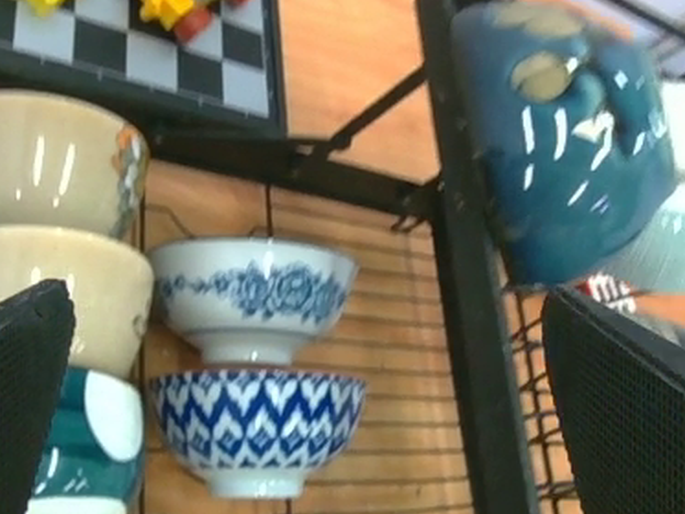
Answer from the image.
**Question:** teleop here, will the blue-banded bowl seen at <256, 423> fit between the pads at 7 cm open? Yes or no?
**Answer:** No

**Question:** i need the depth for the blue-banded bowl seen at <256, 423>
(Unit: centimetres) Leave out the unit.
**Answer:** 36.6

